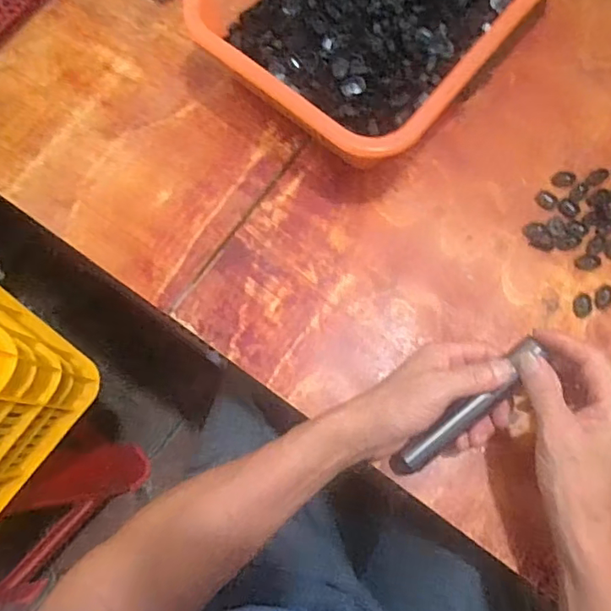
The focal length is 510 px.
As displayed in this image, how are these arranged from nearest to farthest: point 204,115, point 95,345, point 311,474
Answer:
point 311,474 → point 204,115 → point 95,345

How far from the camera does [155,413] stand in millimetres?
1097

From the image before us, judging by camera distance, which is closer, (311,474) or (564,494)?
(564,494)

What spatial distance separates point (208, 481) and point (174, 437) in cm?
75.9

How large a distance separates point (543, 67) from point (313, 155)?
0.262 m

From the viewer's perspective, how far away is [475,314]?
0.470m

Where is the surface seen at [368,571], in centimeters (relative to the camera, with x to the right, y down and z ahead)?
(6.6, 28.3, 54.8)

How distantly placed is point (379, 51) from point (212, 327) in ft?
1.004

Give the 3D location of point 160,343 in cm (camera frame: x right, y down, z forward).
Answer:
(-30.7, 8.1, 109.6)

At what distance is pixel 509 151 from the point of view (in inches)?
20.09

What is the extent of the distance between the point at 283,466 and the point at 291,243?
0.687 feet

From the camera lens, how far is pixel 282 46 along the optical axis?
1.593 feet

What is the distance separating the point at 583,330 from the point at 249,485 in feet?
1.065

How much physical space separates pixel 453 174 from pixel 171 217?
0.910ft

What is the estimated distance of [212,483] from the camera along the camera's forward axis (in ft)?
1.241

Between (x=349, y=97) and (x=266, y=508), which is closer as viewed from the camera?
(x=266, y=508)

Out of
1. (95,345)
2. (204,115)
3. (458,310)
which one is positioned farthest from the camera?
(95,345)

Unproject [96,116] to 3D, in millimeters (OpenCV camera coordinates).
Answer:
(-212, -193, 523)

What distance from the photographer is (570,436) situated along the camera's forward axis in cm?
33.9

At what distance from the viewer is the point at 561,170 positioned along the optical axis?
50.1 centimetres

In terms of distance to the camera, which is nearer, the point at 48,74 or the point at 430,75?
the point at 430,75

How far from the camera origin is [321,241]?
1.607 ft

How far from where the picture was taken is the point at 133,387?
108.3 centimetres
